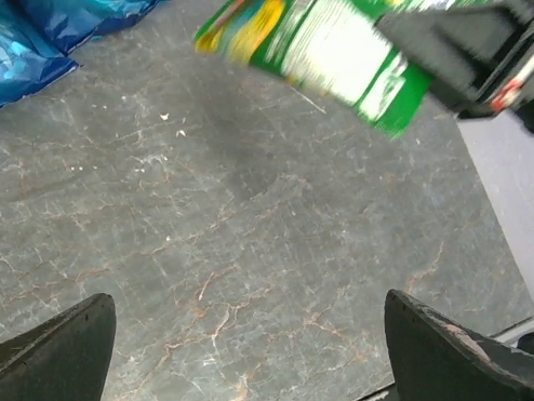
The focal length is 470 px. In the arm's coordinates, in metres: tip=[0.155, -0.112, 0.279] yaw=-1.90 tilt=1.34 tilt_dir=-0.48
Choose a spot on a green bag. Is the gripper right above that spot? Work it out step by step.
Green bag: at (292, 29)
Where the gripper would land: (70, 390)
Error right in the image ≈ 0.063 m
Error up in the image ≈ 0.204 m
Image right, in the arm's axes = (cos(yaw), sin(yaw)) = (cos(-1.90), sin(-1.90)) = (-0.323, -0.946)
Image up, in the arm's axes = (-sin(yaw), cos(yaw)) = (0.946, -0.323)
Move = error right × image right + error up × image up = 0.063 × (-0.323, -0.946) + 0.204 × (0.946, -0.323) = (0.173, -0.125) m
New position = tip + move = (0.155, -0.112) + (0.173, -0.125) = (0.328, -0.237) m
Distance to move = √(0.173² + (-0.125)²) = 0.213 m
Lined up (within 0.02 m)? 0.213 ≥ 0.02, so no
